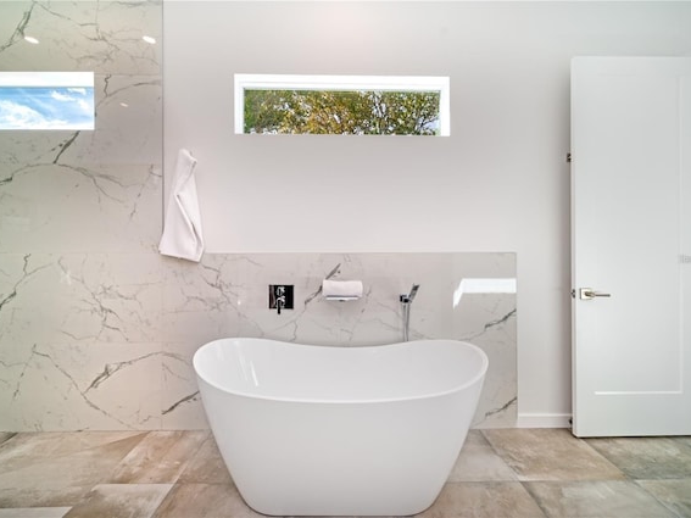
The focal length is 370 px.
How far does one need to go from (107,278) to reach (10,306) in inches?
22.3

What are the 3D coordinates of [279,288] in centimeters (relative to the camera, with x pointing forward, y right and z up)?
(226, -40, -18)

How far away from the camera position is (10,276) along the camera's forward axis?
214 cm

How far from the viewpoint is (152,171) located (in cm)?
222

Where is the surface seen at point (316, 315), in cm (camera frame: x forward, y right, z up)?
(228, -18, -34)

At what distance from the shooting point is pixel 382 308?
230cm

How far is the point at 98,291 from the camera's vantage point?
2.21 metres

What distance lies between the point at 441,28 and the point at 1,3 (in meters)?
2.56

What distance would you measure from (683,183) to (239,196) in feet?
8.53

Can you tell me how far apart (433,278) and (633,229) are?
1.17m

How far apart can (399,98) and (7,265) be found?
2570 millimetres

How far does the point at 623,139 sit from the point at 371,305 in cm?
175

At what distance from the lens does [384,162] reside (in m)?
2.30

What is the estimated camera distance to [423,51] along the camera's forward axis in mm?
2295

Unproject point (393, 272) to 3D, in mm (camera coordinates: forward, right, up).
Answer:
(2298, 289, -82)

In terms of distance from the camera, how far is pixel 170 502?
1.59 meters

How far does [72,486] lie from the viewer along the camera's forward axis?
169 centimetres

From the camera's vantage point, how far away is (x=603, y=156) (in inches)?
87.3
